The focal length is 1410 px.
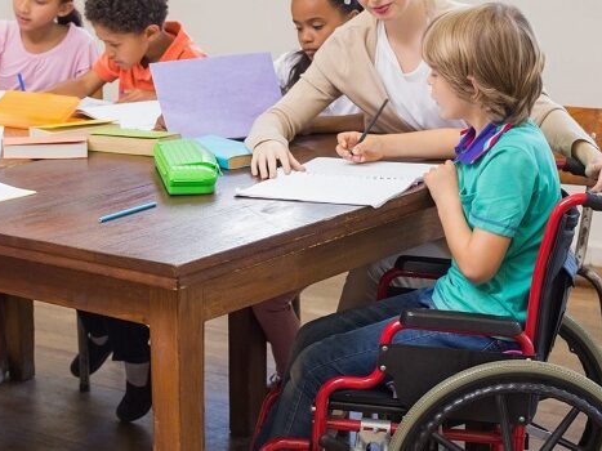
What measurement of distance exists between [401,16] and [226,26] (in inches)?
87.7

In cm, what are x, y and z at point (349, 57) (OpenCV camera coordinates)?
(9, -31, 261)

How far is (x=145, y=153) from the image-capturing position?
2.51m

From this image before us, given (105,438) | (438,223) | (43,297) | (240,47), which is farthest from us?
(240,47)

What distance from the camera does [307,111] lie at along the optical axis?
2.64 meters

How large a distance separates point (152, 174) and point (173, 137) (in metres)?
0.28

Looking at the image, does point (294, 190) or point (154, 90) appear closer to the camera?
point (294, 190)

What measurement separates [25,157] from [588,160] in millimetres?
959

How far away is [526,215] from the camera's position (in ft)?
6.57

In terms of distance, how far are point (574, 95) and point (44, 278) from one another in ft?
8.42

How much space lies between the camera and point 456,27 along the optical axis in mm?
1993

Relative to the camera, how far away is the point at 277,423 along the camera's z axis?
2.10m

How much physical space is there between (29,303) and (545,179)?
161 cm

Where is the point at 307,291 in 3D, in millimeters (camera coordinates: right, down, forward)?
(18, 192, 4112)

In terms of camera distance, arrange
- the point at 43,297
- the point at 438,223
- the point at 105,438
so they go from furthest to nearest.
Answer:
1. the point at 105,438
2. the point at 438,223
3. the point at 43,297

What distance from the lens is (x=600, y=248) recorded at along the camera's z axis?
13.9 ft

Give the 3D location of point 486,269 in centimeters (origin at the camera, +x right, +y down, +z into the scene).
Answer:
(25, 6, 196)

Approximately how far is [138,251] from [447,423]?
1.80ft

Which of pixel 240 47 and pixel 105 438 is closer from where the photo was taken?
pixel 105 438

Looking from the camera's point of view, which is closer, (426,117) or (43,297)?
(43,297)

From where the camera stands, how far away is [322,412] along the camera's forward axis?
199cm

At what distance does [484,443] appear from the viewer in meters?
2.10

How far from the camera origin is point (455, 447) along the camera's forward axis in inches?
76.6
